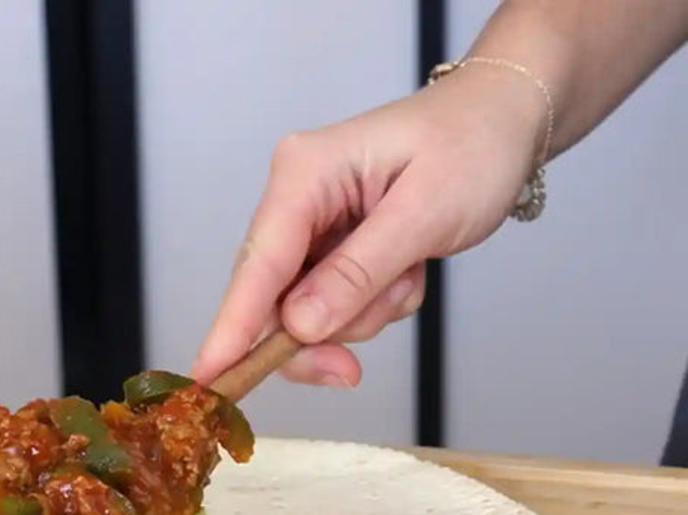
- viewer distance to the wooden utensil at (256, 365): 79.5 cm
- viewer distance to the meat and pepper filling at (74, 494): 71.7 cm
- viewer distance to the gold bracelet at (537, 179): 87.4 cm
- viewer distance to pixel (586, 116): 88.8 cm
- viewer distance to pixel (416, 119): 81.7 cm
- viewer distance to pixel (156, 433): 74.8 cm
